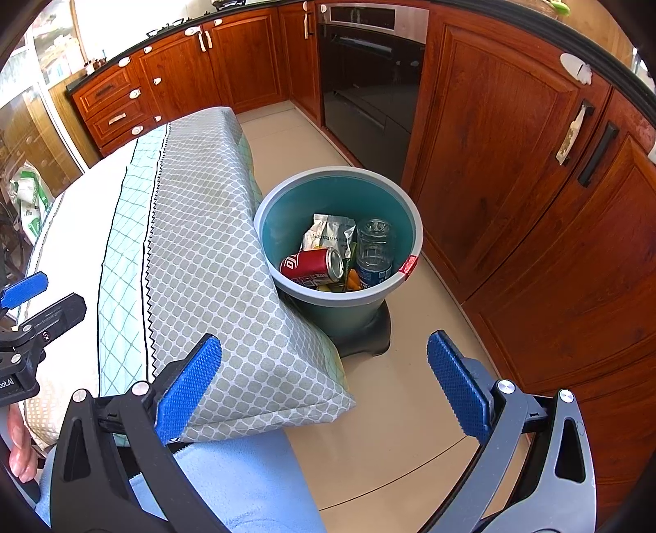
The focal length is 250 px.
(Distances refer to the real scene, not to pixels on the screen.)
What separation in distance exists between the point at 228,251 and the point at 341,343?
0.344 metres

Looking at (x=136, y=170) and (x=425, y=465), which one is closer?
(x=136, y=170)

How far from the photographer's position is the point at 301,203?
41.9 centimetres

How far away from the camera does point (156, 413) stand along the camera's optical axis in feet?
0.178

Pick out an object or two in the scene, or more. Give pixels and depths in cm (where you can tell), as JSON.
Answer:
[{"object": "beige floor strip", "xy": [410, 410], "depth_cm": 56.3}, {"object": "light blue cloth", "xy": [230, 484]}, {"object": "black oven", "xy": [369, 86], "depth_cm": 59.5}, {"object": "red soda can", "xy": [314, 267], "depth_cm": 38.9}, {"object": "teal bin", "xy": [404, 213], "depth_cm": 35.6}, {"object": "clear plastic bottle", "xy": [373, 250]}]

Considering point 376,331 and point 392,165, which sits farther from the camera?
point 392,165

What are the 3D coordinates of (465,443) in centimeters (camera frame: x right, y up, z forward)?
(39.4, -50.0, 48.7)

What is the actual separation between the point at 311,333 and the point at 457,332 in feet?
1.849

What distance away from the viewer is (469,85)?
31.2 centimetres

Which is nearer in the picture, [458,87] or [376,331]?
[458,87]

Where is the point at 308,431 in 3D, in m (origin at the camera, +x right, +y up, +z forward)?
(-0.040, -0.436, 0.553)

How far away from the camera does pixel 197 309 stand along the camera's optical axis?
216 millimetres

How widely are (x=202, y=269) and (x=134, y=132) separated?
146.3 cm

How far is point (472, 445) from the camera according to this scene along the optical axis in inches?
18.89

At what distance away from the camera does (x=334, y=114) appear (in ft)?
3.012

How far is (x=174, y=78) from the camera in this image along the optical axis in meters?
0.890

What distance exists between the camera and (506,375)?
48.0 cm

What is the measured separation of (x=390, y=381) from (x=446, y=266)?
345 mm
